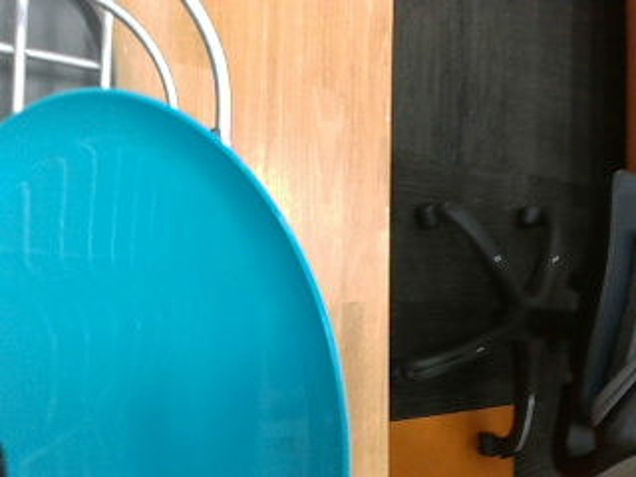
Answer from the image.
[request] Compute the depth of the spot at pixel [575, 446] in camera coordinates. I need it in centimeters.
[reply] ~114.8 cm
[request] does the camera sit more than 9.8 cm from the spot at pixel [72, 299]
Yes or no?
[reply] yes
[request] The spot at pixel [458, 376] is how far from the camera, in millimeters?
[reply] ~1454 mm
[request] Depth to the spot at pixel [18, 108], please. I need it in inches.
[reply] ~8.4 in
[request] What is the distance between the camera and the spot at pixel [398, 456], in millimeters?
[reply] ~1355 mm
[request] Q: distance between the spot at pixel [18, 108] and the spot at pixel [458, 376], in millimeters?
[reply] ~1362 mm
